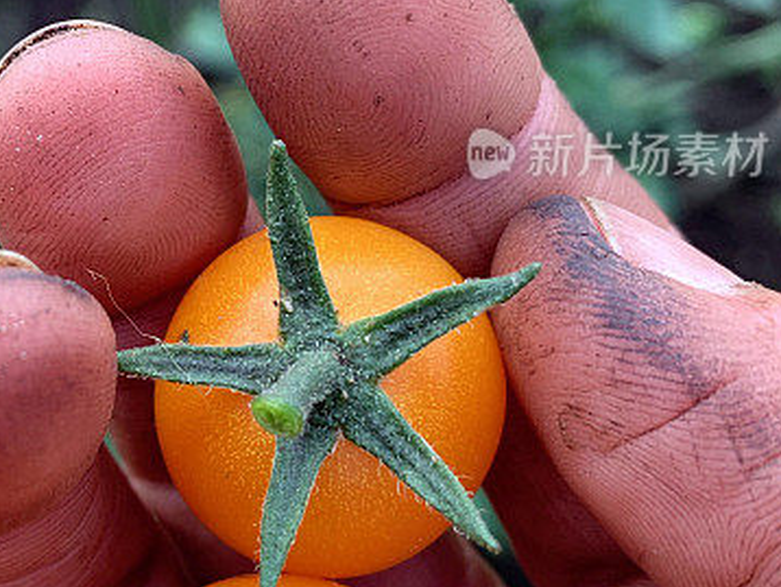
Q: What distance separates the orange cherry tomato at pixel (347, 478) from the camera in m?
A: Roughly 0.138 m.
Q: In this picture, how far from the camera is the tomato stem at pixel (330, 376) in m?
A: Roughly 0.135 m.
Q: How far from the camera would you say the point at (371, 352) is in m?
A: Roughly 0.136 m.
